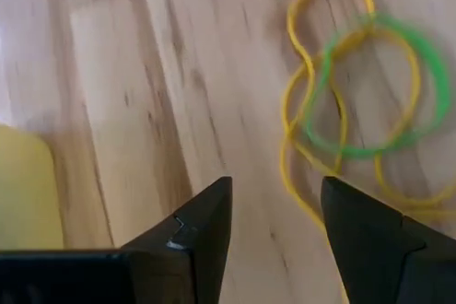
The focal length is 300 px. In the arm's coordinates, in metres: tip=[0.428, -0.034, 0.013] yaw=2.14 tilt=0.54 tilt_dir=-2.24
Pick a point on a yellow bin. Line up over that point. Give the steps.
Yellow bin: pixel (8, 201)
Going straight down, the gripper lands at: (288, 192)
Offset right in the image ~ -0.108 m
Offset up in the image ~ -0.003 m
Image right, in the arm's axes = (cos(yaw), sin(yaw)) = (cos(2.14), sin(2.14)) = (-0.539, 0.842)
Image up, in the arm's axes = (-sin(yaw), cos(yaw)) = (-0.842, -0.539)
Move = offset right * image right + offset up * image up = -0.108 * (-0.539, 0.842) + (-0.003) * (-0.842, -0.539) = (0.061, -0.089) m
Target = tip + move = (0.428, -0.034) + (0.061, -0.089) = (0.489, -0.123) m
Distance to move = sqrt(0.061**2 + (-0.089)**2) = 0.108 m
Lined up before moving (within 0.02 m)? 0.108 >= 0.02, so no
